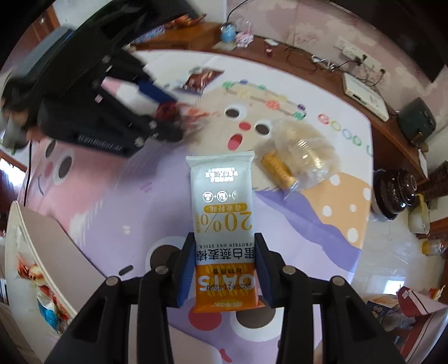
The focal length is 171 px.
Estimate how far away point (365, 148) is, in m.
0.191
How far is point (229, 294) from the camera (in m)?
0.100
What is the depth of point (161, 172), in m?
0.182
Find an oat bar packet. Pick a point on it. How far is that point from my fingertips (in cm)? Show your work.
Where the fingertips would meet: pixel (226, 239), depth ≈ 12.9 cm
Oat bar packet: pixel (224, 224), depth ≈ 10.8 cm
Forward = object depth - fingertip depth = 10.8 - 12.9 = -2.1 cm
Right of the fingertips ≈ -0.1 cm
Down from the fingertips ≈ -1.6 cm
Total distance = sqrt(forward^2 + right^2 + down^2) = sqrt((-2.1)^2 + (-0.1)^2 + (-1.6)^2) = 2.6 cm
